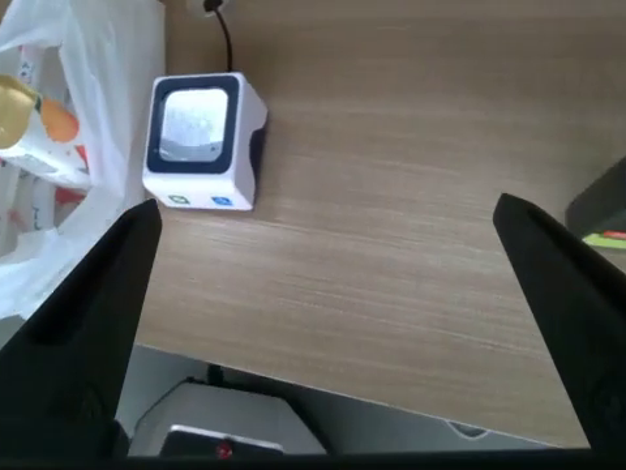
Say the depth of the bag. Give it in centimetres.
46.9

In this image, is the white barcode scanner narrower than 30 cm? Write 1 for yes and 0 for no.
1

If I drew a straight line from the white barcode scanner at pixel x=208, y=123 to the bottle at pixel x=13, y=123, how long would it be? Give it in centimetres.
15.8

